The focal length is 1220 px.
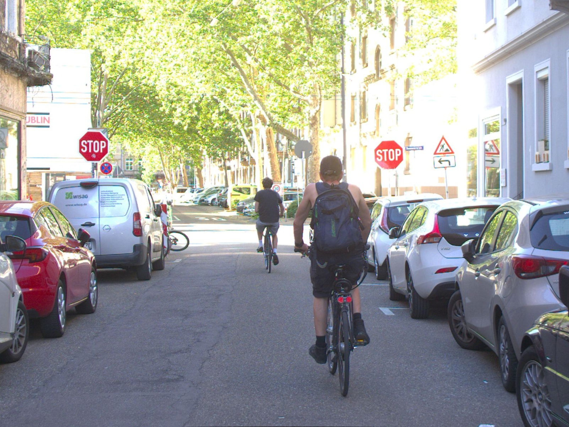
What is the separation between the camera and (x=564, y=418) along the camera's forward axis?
721cm

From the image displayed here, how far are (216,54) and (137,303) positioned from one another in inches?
1637

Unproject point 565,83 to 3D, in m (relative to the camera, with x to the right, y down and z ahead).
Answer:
(5.33, -2.45, 23.16)

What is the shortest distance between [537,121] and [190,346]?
15703mm

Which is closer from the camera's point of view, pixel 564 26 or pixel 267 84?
pixel 564 26

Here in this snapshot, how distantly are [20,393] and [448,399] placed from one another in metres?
3.22

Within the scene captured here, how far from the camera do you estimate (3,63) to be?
91.8 ft

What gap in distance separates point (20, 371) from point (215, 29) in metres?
47.2

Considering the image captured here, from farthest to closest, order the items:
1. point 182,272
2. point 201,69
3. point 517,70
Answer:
1. point 201,69
2. point 517,70
3. point 182,272

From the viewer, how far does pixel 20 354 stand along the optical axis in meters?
10.8

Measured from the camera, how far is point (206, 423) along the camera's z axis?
25.6ft

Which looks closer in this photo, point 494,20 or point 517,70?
point 517,70

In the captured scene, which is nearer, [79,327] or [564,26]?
[79,327]

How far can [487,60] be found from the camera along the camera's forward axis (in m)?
31.3

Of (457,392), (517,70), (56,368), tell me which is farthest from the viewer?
(517,70)

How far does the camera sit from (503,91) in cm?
2921

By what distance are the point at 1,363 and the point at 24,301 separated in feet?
4.98

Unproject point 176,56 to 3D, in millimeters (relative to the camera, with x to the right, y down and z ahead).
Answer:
(-5444, -7865, 61389)

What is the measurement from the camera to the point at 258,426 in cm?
772

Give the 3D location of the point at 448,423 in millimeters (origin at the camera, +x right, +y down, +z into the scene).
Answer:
(1086, 1382, 8089)

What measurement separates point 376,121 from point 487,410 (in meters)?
62.2

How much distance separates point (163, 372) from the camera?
10110mm

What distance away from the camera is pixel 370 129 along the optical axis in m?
72.4
